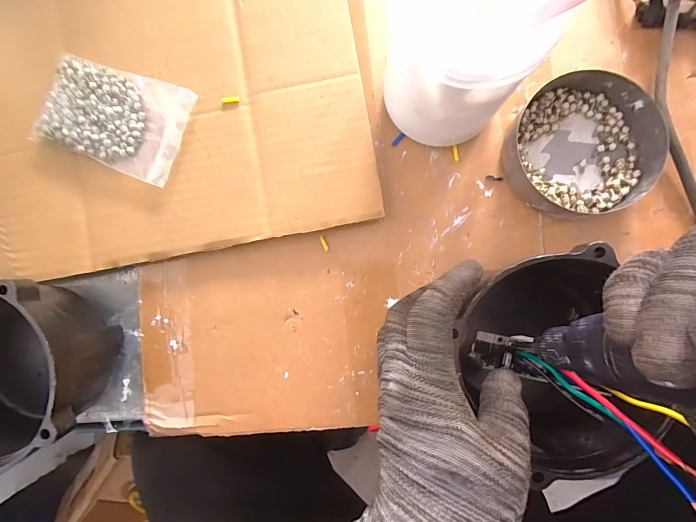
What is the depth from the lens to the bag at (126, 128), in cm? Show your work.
Opposite edges: (48, 93), (182, 142)
Real span across the line of sight ~ 11.6 cm
Span in the image = sqrt((182 - 48)**2 + (142 - 93)**2) = 143 px
Focal length ~ 340 px
Distance = focal length * real span / span in the image = 340 * 11.6 / 143 = 27.6 cm
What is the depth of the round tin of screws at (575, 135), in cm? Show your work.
Opposite edges: (503, 143), (669, 143)
Real span across the line of sight ~ 13.0 cm
Span in the image = 669 - 503 = 166 px
Distance = focal length * real span / span in the image = 340 * 13.0 / 166 = 26.6 cm
